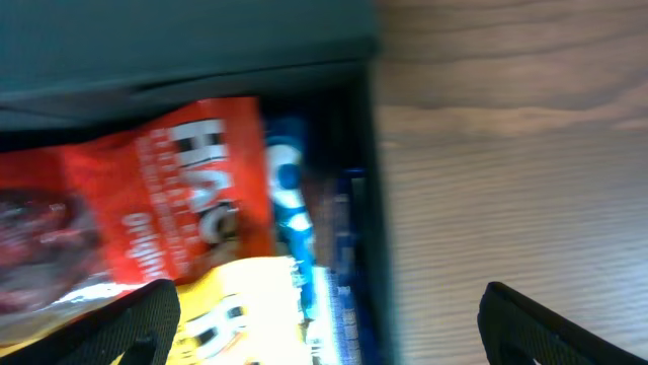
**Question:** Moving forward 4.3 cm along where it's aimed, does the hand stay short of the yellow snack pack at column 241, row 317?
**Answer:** No

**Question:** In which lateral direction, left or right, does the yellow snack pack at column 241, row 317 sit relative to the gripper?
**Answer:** left

